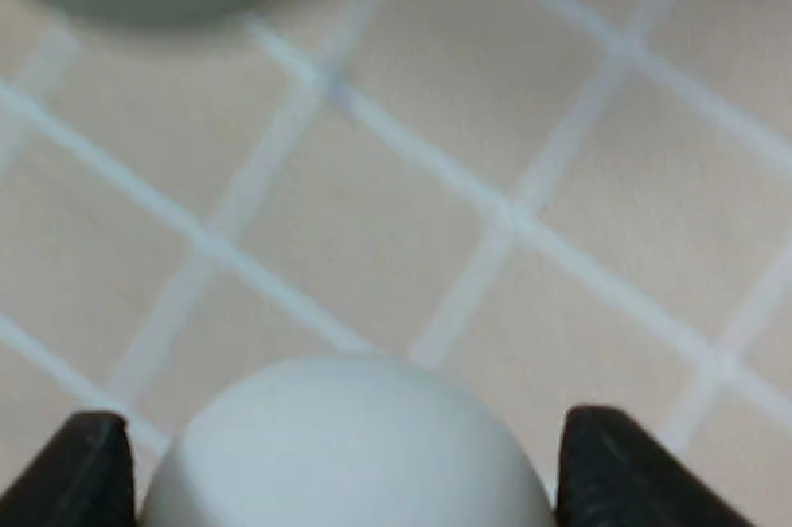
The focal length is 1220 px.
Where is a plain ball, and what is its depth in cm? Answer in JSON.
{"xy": [346, 516], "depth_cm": 9.6}
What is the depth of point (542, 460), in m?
0.247
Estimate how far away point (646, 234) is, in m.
0.244
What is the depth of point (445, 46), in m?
0.246
